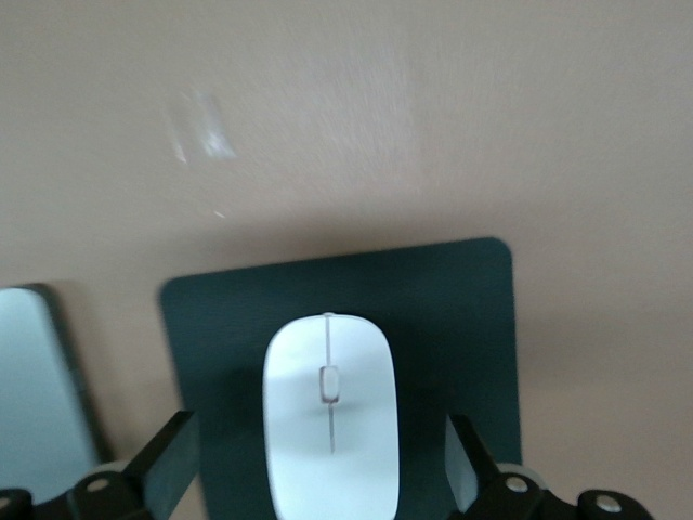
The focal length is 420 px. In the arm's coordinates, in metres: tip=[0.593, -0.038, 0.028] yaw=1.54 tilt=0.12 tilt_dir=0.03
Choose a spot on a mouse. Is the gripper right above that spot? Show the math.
Mouse: at (328, 373)
Spot straight below the gripper: (325, 399)
Offset right in the image ≈ 0.002 m
Offset up in the image ≈ 0.011 m
Image right, in the arm's axes = (cos(yaw), sin(yaw)) = (cos(1.54), sin(1.54)) = (0.031, 1.000)
Image up, in the arm's axes = (-sin(yaw), cos(yaw)) = (-1.000, 0.031)
Move = offset right * image right + offset up * image up = 0.002 * (0.031, 1.000) + 0.011 * (-1.000, 0.031) = (-0.011, 0.002) m
Target = tip + move = (0.593, -0.038) + (-0.011, 0.002) = (0.582, -0.036) m
Distance to move = sqrt((-0.011)^2 + 0.002^2) = 0.011 m
Lined up (within 0.02 m)? 0.011 < 0.02, so yes
